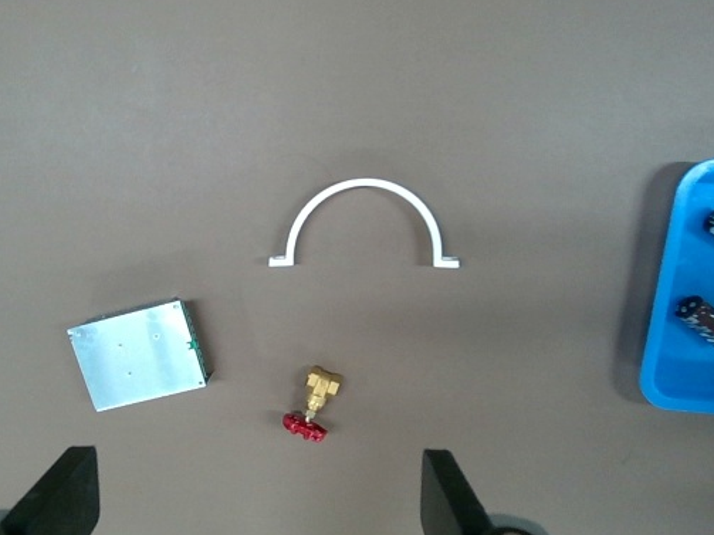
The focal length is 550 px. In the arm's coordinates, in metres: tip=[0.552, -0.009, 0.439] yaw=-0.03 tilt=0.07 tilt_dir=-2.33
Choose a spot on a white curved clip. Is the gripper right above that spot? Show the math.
White curved clip: pixel (278, 261)
Where the gripper would land: (304, 271)
Error right in the image ~ -0.025 m
Error up in the image ~ 0.014 m
Image right, in the arm's axes = (cos(yaw), sin(yaw)) = (cos(-0.03), sin(-0.03)) = (1.000, -0.030)
Image up, in the arm's axes = (-sin(yaw), cos(yaw)) = (0.030, 1.000)
Move = error right * image right + error up * image up = -0.025 * (1.000, -0.030) + 0.014 * (0.030, 1.000) = (-0.025, 0.015) m
Goal = tip + move = (0.552, -0.009) + (-0.025, 0.015) = (0.527, 0.006) m
Length of the move = sqrt((-0.025)**2 + 0.015**2) = 0.029 m
Lined up (within 0.02 m)? 0.029 >= 0.02, so no
